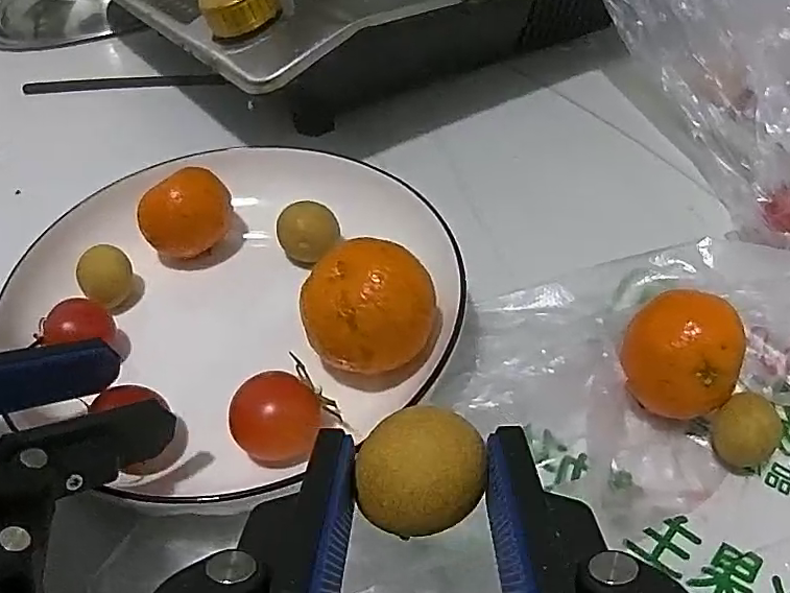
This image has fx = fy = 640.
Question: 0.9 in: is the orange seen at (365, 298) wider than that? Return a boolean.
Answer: true

